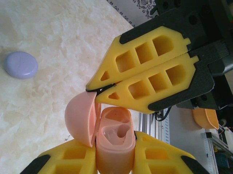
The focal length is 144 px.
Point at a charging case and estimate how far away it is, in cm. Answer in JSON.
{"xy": [113, 154], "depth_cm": 6.6}
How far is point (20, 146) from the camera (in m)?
0.217
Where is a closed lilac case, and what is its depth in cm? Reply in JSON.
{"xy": [21, 64], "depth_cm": 23.6}
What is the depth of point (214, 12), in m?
0.082
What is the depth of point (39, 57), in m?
0.281
